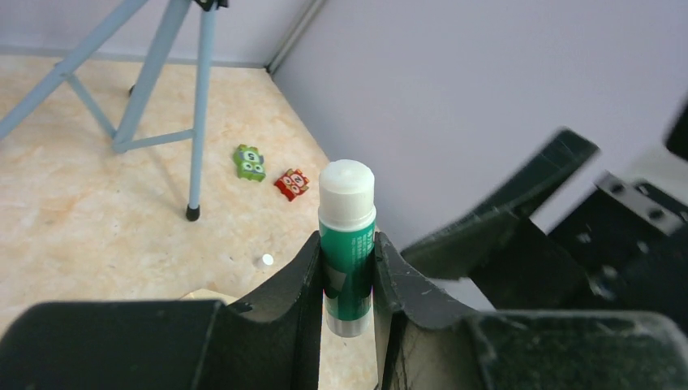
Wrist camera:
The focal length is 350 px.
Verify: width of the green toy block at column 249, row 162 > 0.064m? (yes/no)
No.
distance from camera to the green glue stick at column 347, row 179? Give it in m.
0.109
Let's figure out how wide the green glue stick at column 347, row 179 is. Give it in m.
0.018
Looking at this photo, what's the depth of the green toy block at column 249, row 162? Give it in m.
0.650
